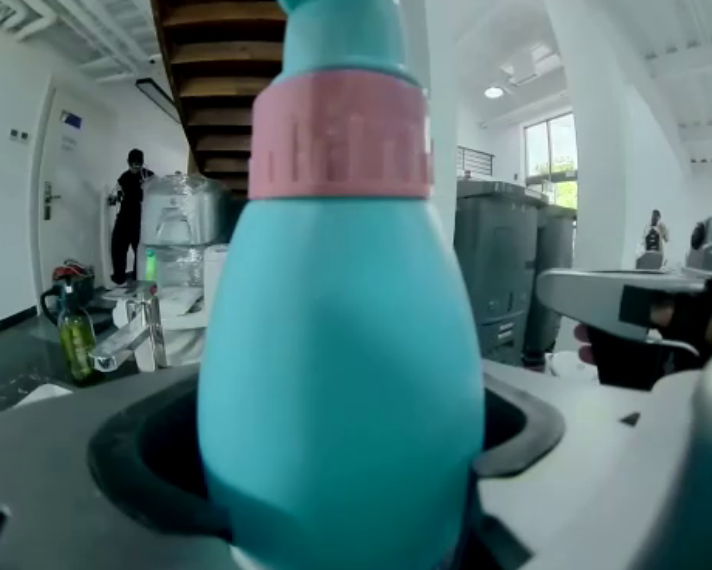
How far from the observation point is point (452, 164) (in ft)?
1.984

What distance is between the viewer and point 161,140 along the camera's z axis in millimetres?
2134

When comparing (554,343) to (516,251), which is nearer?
(516,251)

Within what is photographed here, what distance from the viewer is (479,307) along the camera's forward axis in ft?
2.910

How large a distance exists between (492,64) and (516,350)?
235.55 inches

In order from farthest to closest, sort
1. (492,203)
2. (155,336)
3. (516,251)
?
(516,251)
(492,203)
(155,336)

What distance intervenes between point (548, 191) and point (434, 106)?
6818mm

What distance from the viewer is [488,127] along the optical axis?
16.985 feet

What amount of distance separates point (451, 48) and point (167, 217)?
5.125ft

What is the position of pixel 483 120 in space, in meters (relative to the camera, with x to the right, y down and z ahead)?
(3.670, -4.469, 5.094)

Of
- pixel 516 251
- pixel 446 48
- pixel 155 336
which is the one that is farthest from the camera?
pixel 516 251

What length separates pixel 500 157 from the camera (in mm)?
5380

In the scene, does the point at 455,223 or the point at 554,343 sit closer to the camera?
the point at 455,223

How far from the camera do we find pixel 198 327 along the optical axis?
92.5cm

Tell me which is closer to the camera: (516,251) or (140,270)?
(516,251)

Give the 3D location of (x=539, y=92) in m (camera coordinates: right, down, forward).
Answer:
(4.626, -4.483, 3.688)

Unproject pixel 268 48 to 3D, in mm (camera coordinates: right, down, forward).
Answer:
(-567, -1521, 996)

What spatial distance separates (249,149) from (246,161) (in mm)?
224

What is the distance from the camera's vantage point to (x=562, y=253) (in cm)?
115.0

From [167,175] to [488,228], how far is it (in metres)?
1.680

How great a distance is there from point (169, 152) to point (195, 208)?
2.423 m

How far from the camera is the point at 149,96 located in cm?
152.4

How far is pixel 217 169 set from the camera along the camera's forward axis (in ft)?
6.156
